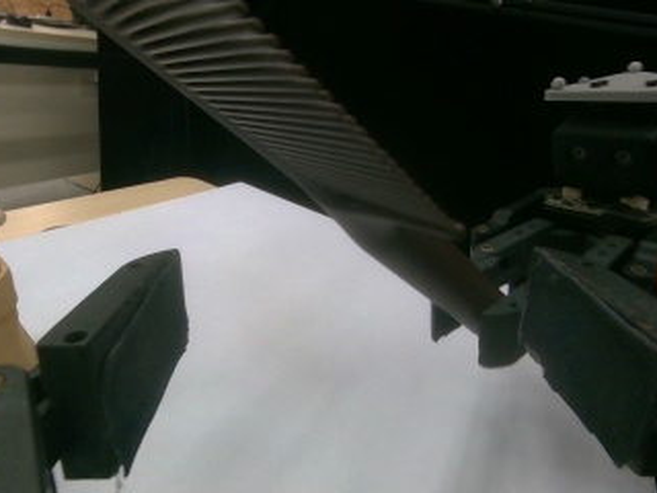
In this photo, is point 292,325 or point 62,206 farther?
point 62,206

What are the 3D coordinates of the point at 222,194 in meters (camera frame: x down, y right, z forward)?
(-0.068, -0.137, 0.569)

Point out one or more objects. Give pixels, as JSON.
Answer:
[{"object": "comb", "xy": [306, 132]}]

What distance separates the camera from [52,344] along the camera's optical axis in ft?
0.20

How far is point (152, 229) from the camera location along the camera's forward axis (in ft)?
1.45

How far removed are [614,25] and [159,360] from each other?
104.4cm

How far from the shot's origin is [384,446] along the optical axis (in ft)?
0.85

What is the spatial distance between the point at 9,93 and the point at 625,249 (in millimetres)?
1615

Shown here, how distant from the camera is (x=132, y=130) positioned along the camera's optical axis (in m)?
1.27

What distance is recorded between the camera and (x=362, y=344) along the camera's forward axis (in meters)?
0.34

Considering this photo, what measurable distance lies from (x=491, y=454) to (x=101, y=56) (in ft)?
4.13

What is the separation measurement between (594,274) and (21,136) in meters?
1.68

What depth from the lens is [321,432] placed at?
0.845 feet

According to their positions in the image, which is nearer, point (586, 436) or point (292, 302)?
point (586, 436)

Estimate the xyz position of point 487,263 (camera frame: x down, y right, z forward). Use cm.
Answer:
(0.7, 6.6, 18.8)

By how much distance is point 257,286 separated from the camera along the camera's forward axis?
38.8 cm

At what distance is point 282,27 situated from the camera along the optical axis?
1.20m

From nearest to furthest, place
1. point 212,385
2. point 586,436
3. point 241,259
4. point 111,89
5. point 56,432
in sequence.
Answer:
1. point 56,432
2. point 212,385
3. point 586,436
4. point 241,259
5. point 111,89
